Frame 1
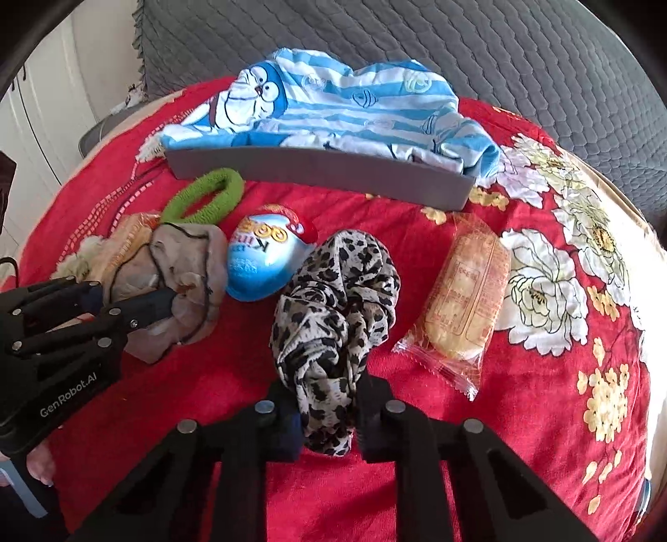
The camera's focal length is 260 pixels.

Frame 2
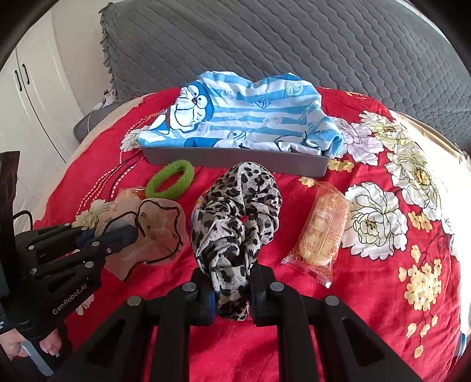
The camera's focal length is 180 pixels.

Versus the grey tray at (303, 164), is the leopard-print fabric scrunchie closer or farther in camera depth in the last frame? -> Closer.
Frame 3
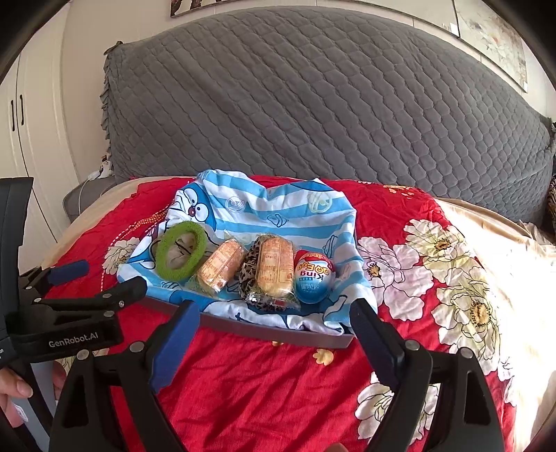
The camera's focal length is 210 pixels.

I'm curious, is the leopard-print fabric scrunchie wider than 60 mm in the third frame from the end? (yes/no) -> No.
